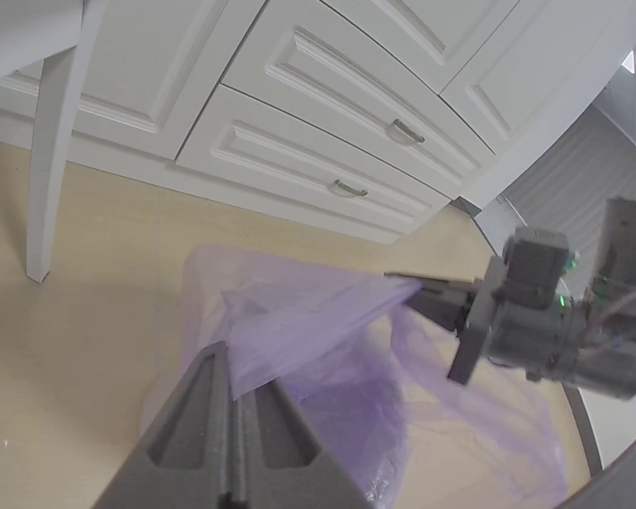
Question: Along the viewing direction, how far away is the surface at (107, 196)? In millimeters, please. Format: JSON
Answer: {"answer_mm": 461}

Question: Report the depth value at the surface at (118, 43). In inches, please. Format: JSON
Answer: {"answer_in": 11.6}

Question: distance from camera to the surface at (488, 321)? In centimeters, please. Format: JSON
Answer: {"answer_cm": 19.3}

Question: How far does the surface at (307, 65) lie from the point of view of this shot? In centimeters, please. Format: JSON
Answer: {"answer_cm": 43.1}

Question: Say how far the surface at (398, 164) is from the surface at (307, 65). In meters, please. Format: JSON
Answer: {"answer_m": 0.361}

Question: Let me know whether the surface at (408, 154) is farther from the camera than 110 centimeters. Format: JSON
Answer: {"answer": false}

